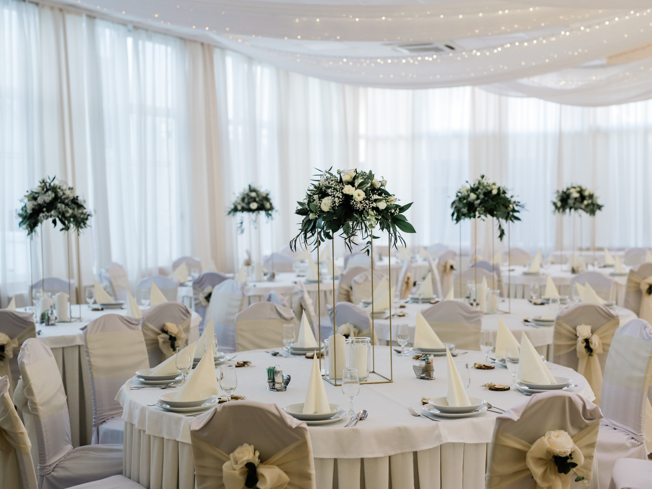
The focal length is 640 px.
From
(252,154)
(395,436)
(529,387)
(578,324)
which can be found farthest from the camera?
(252,154)

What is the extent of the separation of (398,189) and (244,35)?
8779mm

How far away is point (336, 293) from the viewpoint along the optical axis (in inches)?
296

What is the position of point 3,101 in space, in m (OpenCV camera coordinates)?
(-3.73, -1.66, 7.38)

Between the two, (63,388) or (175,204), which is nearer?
(63,388)

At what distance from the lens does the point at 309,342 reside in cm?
390

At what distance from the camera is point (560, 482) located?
7.13ft

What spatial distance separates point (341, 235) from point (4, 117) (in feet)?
19.8

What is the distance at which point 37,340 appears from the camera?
3195 mm

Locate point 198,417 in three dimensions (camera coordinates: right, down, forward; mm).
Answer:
(-430, 585, 2157)

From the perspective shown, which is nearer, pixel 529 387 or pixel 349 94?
pixel 529 387

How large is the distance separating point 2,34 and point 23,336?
468 centimetres

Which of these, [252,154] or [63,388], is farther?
[252,154]

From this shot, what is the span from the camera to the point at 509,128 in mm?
12688

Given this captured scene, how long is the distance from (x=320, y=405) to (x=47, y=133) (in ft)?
21.9

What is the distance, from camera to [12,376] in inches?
168

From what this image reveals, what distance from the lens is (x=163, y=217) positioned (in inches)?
376

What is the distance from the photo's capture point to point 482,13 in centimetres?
427

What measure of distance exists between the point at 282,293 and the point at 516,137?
7.42m

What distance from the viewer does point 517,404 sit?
2.64 m

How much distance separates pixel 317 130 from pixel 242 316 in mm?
8261

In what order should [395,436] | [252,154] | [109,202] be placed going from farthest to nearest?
[252,154] → [109,202] → [395,436]

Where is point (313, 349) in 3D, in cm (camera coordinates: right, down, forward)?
(-8, 63, 386)
